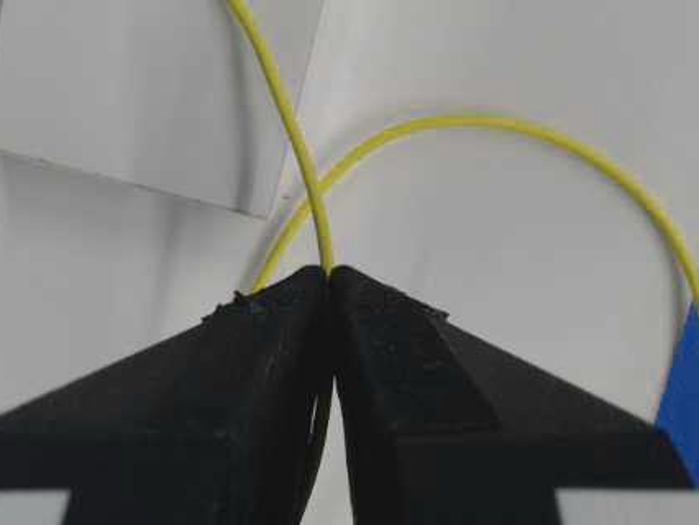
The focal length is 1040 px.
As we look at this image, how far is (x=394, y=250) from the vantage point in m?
0.215

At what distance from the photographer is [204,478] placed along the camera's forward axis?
0.071 metres

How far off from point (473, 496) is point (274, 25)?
0.131 meters

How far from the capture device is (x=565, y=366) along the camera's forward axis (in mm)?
222

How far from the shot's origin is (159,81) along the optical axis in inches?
7.36

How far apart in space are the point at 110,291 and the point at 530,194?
0.088 metres

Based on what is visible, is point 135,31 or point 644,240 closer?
point 135,31

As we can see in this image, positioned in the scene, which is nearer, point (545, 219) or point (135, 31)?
point (135, 31)

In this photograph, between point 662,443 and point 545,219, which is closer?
point 662,443

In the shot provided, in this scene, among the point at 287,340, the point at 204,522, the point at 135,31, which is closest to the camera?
the point at 204,522

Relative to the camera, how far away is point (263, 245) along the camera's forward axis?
0.699ft

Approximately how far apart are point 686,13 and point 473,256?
0.212ft

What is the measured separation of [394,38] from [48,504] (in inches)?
6.09

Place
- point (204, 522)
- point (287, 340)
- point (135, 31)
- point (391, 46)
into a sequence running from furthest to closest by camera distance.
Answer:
point (391, 46)
point (135, 31)
point (287, 340)
point (204, 522)

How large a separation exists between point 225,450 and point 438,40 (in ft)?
0.491

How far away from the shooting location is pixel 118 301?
0.698 ft

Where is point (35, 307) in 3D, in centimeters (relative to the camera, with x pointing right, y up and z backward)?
(-6.4, -0.9, -21.2)

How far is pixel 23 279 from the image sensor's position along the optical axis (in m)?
0.210

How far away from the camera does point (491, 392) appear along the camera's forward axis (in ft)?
0.311

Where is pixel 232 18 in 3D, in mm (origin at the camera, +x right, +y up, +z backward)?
(-21, 44, -186)

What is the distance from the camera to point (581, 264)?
218 mm

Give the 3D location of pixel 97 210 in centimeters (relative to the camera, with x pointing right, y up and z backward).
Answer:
(-5.1, 1.0, -20.9)

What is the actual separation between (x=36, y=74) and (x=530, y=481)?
0.141 meters
